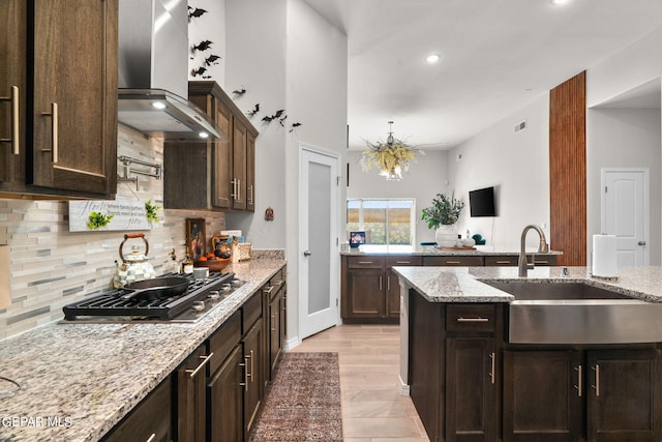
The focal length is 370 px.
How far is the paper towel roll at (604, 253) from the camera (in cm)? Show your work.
Opposite edges: (605, 234), (604, 278)
True size: about 27.9 cm
Apparent size = sqrt((605 - 604)^2 + (278 - 234)^2) = 44 px
Depth = focal length * true size / apparent size = 370 * 27.9 / 44 = 234.6 cm
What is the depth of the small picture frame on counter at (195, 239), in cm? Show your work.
Opposite edges: (194, 217), (196, 261)
True size: about 35.1 cm
Apparent size = sqrt((196 - 194)^2 + (261 - 217)^2) = 44 px
Depth = focal length * true size / apparent size = 370 * 35.1 / 44 = 295.2 cm
